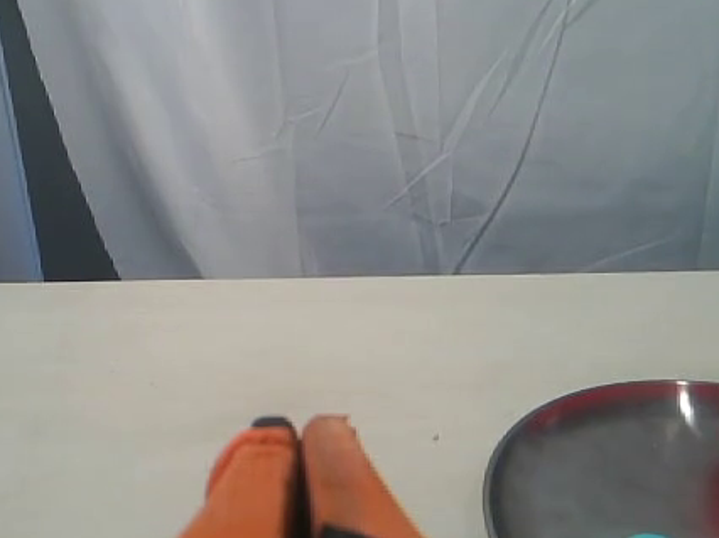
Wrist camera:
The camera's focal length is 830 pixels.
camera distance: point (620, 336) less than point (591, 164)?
yes

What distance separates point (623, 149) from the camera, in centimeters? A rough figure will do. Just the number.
89

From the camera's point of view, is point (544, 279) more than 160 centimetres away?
no

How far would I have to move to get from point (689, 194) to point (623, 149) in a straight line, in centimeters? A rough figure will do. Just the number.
9

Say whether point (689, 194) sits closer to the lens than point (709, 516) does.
no

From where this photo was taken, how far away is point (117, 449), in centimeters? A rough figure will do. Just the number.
53

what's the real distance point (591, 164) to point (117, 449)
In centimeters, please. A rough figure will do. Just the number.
59

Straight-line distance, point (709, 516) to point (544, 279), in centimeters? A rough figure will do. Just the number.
34

